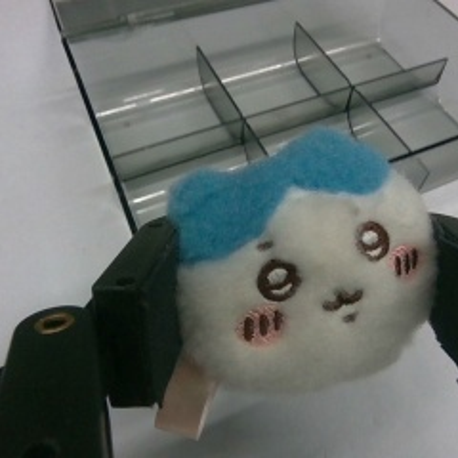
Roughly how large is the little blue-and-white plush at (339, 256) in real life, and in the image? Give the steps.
Real size ~ 5.0 cm
Edge pixels: (178, 277), (433, 244)
Size in pixels = sqrt((433 - 178)**2 + (277 - 244)**2) = 257 px
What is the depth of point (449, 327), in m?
0.082
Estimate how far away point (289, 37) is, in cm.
24.1
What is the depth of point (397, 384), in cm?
15.4
